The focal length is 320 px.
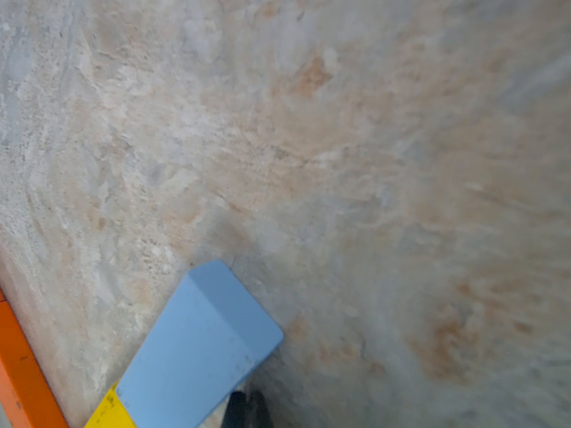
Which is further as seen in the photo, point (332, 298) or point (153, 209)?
point (153, 209)

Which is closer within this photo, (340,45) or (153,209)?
(340,45)

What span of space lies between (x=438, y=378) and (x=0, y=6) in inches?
8.06

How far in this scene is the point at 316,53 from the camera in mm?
75

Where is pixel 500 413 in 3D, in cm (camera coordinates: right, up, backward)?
(4.4, -3.9, -6.9)

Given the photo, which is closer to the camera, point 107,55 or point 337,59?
point 337,59

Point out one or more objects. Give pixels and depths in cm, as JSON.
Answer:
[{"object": "light blue block", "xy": [196, 358], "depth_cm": 8.3}]

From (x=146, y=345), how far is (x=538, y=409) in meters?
0.096

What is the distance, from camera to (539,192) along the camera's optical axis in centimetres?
6.2

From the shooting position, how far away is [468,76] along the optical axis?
64mm

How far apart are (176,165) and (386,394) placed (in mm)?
83

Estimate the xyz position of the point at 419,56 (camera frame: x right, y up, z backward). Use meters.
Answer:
(0.026, 0.029, -0.067)

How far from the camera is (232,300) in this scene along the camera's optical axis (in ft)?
0.275

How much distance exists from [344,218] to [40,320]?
16.9 cm

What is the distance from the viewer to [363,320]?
3.08 inches

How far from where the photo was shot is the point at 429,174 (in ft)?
0.226

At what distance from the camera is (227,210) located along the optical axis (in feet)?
0.299

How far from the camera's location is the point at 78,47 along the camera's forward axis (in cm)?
10.9
